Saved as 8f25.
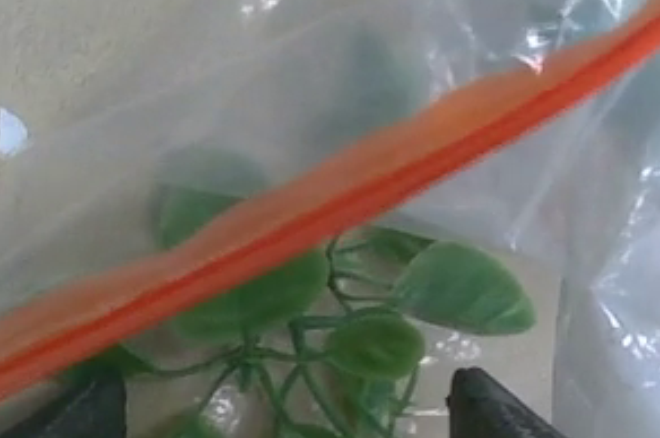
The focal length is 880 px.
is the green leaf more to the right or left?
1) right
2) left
1)
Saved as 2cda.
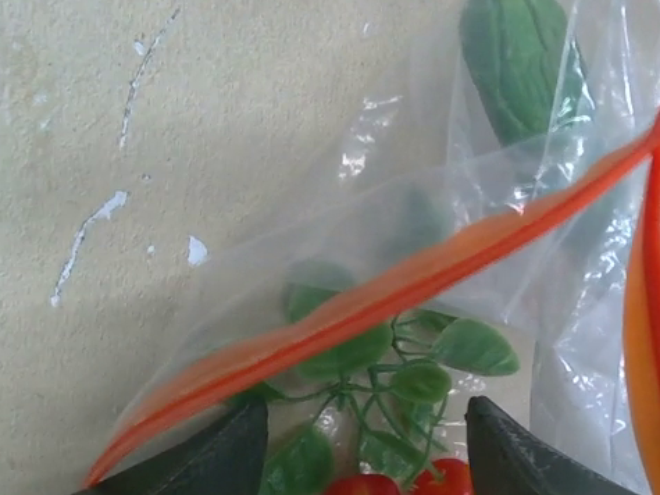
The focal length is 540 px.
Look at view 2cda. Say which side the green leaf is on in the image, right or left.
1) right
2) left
1)
